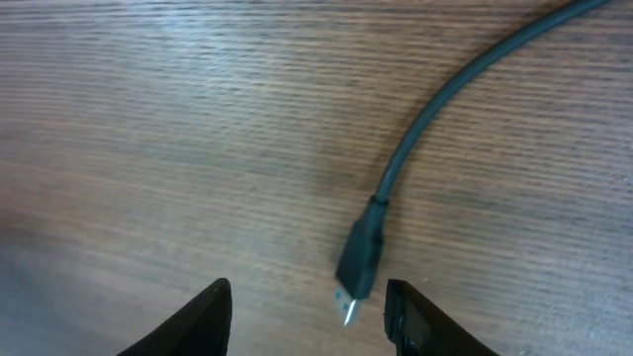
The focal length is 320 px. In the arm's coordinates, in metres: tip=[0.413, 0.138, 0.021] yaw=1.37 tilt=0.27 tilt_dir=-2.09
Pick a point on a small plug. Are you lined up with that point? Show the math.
Small plug: pixel (357, 268)
Going straight down, the gripper lands at: (333, 241)
Offset right in the image ≈ 0.010 m
Offset up in the image ≈ -0.008 m
Image right, in the arm's axes = (cos(yaw), sin(yaw)) = (cos(1.37), sin(1.37)) = (0.199, 0.980)
Image up, in the arm's axes = (-sin(yaw), cos(yaw)) = (-0.980, 0.199)
Move = offset right · image right + offset up · image up = 0.010 · (0.199, 0.980) + (-0.008) · (-0.980, 0.199) = (0.010, 0.008) m
New position = tip + move = (0.413, 0.138) + (0.010, 0.008) = (0.423, 0.146) m
Length of the move = √(0.010² + 0.008²) = 0.013 m
Lined up (within 0.02 m)? 0.013 < 0.02, so yes
